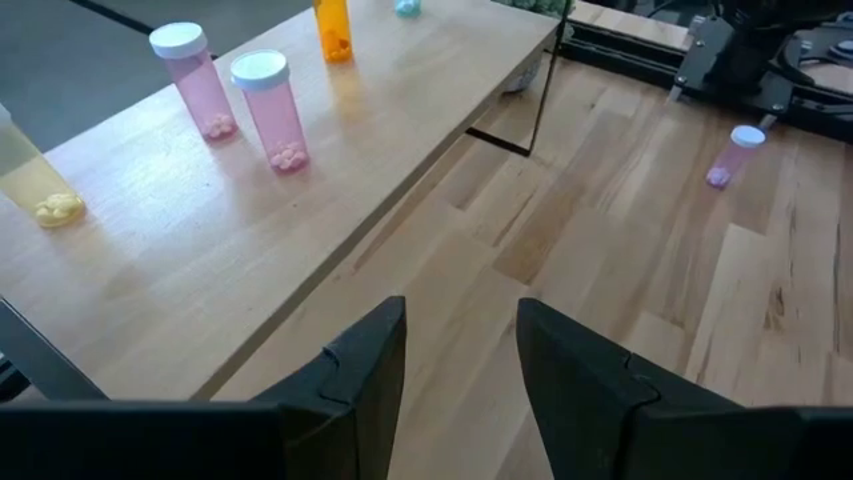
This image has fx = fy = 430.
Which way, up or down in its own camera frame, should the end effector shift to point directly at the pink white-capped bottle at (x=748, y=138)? up
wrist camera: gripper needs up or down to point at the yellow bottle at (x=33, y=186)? up
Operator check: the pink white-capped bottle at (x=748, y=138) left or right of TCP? right
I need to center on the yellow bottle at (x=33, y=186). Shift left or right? left
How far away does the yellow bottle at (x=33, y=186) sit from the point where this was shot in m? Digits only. 0.21
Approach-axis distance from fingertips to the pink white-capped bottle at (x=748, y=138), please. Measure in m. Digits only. 0.32
